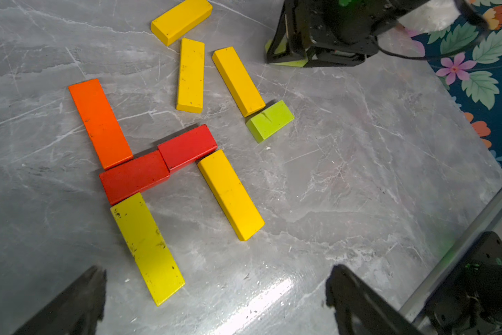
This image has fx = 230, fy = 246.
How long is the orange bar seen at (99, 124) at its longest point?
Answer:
Maybe 0.090 metres.
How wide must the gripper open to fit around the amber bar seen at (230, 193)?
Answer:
I'd estimate 0.032 metres.
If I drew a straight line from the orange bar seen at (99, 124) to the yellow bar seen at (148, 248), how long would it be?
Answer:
approx 0.122 metres
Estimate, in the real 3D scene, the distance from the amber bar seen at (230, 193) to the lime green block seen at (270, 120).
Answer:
About 0.105 metres.
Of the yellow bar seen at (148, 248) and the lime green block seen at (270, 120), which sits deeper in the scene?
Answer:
The lime green block is the farther one.
